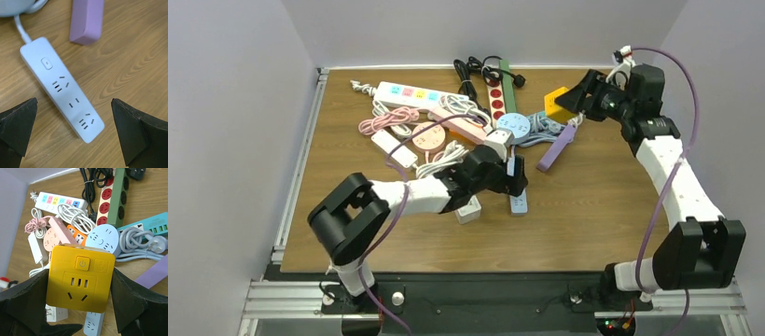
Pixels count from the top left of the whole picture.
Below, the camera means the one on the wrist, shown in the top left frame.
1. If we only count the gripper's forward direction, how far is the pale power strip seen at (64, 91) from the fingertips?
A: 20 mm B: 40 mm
B
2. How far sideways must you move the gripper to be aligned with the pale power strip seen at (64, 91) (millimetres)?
Left 16 mm.
